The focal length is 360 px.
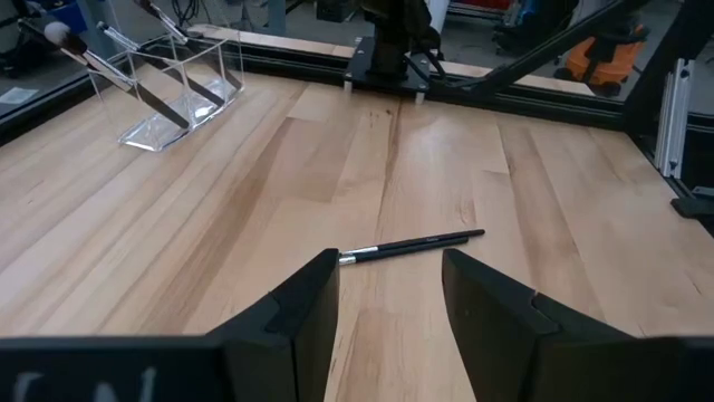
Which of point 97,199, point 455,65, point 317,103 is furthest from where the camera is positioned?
point 455,65

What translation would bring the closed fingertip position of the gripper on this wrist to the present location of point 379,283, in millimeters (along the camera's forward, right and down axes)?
(173, 5, 42)

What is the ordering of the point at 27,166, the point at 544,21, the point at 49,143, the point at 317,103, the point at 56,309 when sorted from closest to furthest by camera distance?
the point at 56,309 → the point at 27,166 → the point at 49,143 → the point at 317,103 → the point at 544,21

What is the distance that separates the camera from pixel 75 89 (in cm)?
43.6

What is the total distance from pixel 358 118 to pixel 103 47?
2655 mm

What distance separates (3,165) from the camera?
1.122 ft

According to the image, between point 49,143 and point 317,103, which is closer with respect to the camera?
point 49,143

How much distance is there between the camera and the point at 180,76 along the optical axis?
0.389m

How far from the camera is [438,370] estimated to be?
235 millimetres

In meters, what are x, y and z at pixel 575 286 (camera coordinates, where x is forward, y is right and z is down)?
(0.299, 0.179, 0.068)

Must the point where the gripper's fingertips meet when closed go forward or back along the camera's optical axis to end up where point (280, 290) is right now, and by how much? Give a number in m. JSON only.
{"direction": "back", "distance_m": 0.032}

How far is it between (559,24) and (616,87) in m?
0.775

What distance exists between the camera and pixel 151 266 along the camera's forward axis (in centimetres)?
27.3

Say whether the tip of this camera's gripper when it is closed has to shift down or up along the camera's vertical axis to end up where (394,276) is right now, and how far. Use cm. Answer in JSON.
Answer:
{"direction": "down", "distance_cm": 3.8}

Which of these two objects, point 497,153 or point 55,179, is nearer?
point 55,179

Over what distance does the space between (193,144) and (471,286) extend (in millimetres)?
390

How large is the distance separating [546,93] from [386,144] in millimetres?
298

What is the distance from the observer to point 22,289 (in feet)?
0.815

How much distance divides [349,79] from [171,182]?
29.2cm

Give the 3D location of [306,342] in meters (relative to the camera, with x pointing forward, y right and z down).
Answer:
(0.067, -0.010, 0.026)

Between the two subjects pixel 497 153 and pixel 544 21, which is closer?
pixel 497 153

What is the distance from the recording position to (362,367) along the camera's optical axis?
231 millimetres

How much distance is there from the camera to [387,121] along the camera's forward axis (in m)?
0.482

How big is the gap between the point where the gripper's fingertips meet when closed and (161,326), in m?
0.201

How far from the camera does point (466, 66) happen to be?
65.3 centimetres

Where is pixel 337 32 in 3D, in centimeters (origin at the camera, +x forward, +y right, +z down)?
(202.8, -12.7, -96.5)
